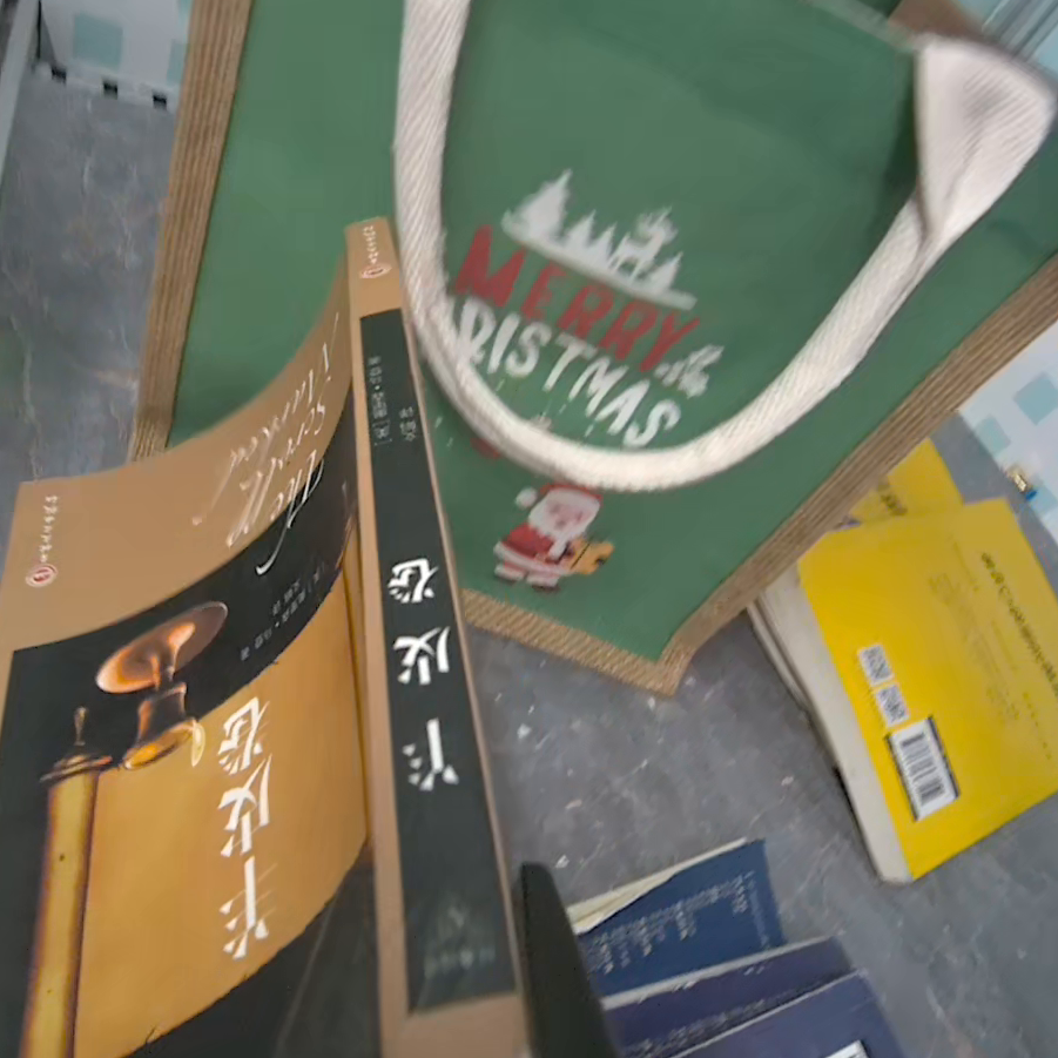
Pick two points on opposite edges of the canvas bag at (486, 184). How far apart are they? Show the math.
Real size ≈ 24.2 cm
Endpoints: (193, 33), (940, 419)
Size in the image = √((940 − 193)² + (419 − 33)²) = 841 px
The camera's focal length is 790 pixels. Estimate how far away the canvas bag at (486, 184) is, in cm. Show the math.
Distance = focal length × real size / size in the image = 790 × 24.2 / 841 = 22.7 cm
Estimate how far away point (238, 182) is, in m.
0.233
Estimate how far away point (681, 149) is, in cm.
20.3
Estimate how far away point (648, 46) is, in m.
0.188
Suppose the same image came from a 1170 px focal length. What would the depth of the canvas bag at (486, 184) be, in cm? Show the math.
Distance = focal length × real size / size in the image = 1170 × 24.2 / 841 = 33.7 cm
